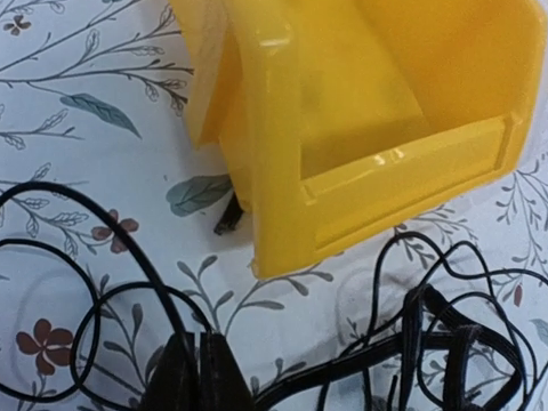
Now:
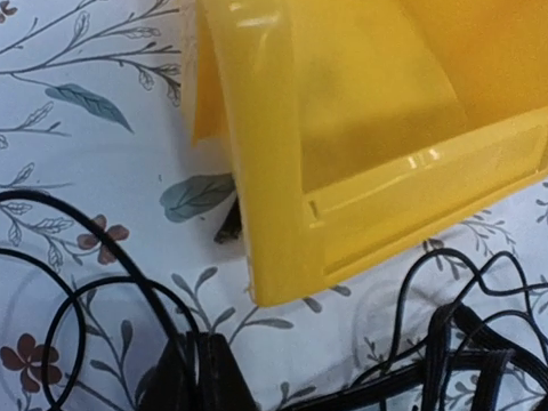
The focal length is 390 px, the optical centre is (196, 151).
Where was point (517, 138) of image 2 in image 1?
[472, 142]
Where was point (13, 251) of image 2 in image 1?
[32, 241]
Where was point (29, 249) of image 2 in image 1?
[47, 239]
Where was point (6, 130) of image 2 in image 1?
[23, 133]
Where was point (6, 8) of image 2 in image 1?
[20, 22]
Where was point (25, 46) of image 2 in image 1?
[40, 57]
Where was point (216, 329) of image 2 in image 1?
[217, 311]
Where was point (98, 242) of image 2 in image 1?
[111, 233]
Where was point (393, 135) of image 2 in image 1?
[366, 143]
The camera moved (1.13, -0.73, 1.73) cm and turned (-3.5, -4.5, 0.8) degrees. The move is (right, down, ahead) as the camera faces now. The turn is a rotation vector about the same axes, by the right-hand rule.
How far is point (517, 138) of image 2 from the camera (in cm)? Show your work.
Same point in image 1: (472, 142)
Lens distortion: too large to triangulate
Depth by eye ≈ 8.3 cm
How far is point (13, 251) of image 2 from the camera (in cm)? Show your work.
Same point in image 1: (32, 241)
Lens distortion: too large to triangulate
Depth by eye ≈ 11.1 cm
